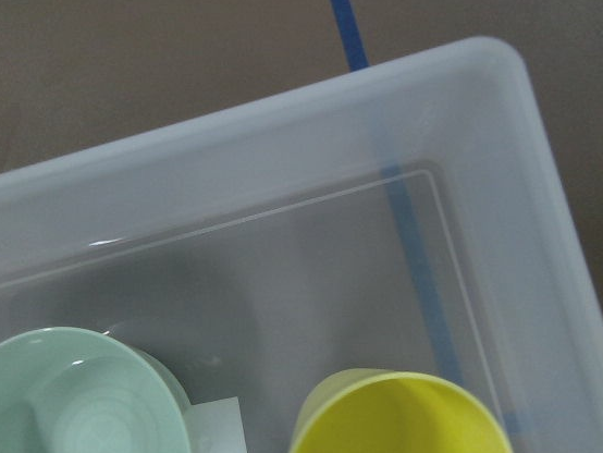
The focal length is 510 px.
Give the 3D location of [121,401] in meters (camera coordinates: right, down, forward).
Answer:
(-0.091, 0.088, 0.257)

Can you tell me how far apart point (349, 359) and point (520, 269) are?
0.094 meters

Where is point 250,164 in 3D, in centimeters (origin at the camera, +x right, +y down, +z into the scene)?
(-2.2, -2.6, 21.6)

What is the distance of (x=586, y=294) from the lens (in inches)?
6.04

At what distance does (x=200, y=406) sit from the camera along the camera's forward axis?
25.3 cm

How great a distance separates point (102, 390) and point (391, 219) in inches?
6.69

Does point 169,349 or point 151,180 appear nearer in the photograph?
point 151,180

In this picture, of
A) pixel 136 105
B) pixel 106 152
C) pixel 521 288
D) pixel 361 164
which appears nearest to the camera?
pixel 106 152

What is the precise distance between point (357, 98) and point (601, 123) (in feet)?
0.494

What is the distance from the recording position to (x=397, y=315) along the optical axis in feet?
0.820

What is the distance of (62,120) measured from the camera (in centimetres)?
28.1

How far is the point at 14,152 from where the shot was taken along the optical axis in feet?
0.923

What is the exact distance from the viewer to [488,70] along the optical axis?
0.557 ft

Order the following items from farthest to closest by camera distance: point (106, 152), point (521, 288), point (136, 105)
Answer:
1. point (136, 105)
2. point (521, 288)
3. point (106, 152)

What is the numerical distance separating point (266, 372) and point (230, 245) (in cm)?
6.7

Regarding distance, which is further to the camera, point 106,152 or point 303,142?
point 303,142

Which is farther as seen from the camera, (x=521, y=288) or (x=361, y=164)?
(x=361, y=164)

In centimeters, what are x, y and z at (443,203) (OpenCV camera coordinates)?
(7.1, -1.2, 25.4)

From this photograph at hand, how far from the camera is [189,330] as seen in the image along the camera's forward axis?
0.258 meters

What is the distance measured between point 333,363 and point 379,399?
2.8cm

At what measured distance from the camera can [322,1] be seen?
0.902 feet

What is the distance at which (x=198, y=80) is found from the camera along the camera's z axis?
27.6 centimetres

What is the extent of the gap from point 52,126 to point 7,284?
0.089m
